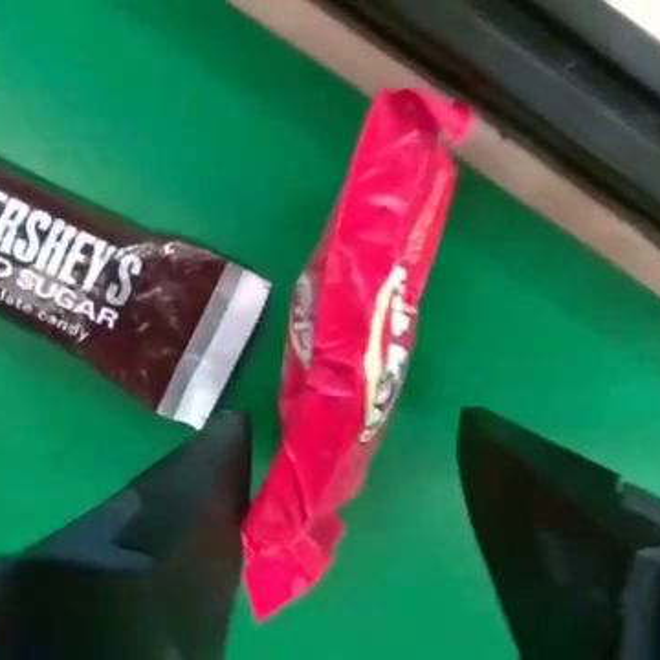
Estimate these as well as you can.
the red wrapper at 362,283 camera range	8.2cm.
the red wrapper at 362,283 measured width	1.8cm.
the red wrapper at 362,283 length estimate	8.2cm.
